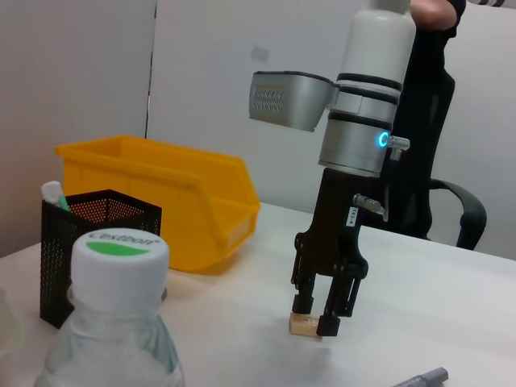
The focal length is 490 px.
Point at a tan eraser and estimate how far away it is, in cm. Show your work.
Pixel: (305, 325)
Endpoints: (303, 336), (305, 314)
Size in the image = sqrt((305 - 303)^2 + (336 - 314)^2) = 22 px
Real size ≈ 2.0 cm
Distance from the camera = focal length * real size / size in the image = 490 * 2.0 / 22 = 44.5 cm
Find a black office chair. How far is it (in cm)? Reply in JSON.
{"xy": [473, 211], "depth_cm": 135.0}
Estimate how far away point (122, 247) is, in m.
0.161
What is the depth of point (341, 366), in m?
0.427
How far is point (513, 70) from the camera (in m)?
2.267
